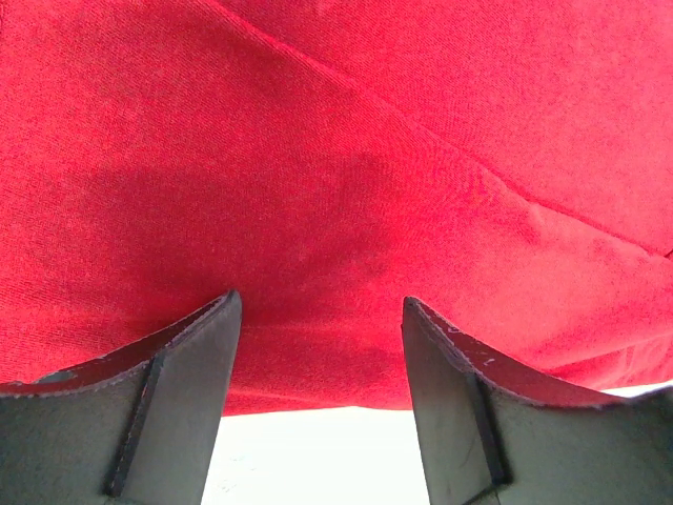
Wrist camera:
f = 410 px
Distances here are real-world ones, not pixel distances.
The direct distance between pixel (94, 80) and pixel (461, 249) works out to 15.1 centimeters.
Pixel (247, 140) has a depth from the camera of 13.2 centimeters.
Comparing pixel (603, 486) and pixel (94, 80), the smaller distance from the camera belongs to pixel (603, 486).
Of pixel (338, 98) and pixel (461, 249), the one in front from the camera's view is pixel (338, 98).
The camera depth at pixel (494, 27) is 15.3 centimeters.
